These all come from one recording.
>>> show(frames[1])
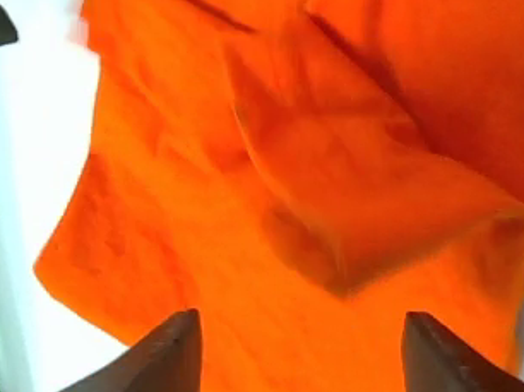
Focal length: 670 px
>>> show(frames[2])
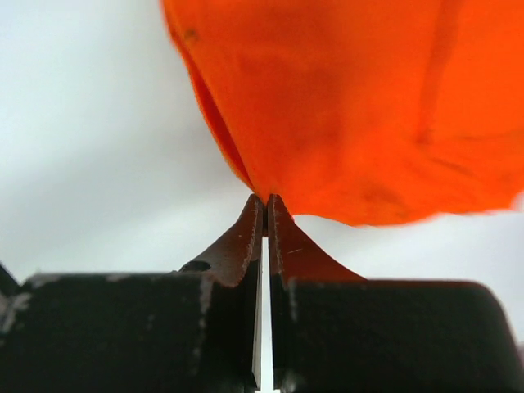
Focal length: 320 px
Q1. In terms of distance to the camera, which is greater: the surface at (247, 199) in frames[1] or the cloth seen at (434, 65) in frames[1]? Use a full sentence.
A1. Of the surface at (247, 199) in frames[1] and the cloth seen at (434, 65) in frames[1], the one sitting further away is the surface at (247, 199) in frames[1].

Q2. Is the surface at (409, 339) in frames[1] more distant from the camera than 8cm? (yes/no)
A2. yes

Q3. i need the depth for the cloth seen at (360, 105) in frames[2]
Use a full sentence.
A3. Measured from the camera, the cloth seen at (360, 105) in frames[2] is 23.8cm away.

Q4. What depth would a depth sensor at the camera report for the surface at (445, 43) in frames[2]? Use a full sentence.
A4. The camera depth at the surface at (445, 43) in frames[2] is 22.9cm.

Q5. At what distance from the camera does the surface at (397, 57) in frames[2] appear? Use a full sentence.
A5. In camera coordinates, the surface at (397, 57) in frames[2] has a depth of 22.8cm.

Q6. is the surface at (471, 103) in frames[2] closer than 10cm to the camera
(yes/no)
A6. no

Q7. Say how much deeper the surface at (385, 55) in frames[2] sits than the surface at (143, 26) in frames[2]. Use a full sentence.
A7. The surface at (385, 55) in frames[2] is more remote from the camera than the surface at (143, 26) in frames[2] by 3.9cm.

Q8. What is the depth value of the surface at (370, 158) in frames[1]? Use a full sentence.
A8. Seen from the camera, the surface at (370, 158) in frames[1] lies at a depth of 18.4cm.

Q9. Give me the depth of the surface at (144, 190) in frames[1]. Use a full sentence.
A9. Seen from the camera, the surface at (144, 190) in frames[1] lies at a depth of 31.1cm.

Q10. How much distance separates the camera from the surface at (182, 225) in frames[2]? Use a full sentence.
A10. The range from the camera to the surface at (182, 225) in frames[2] is 23.4cm.

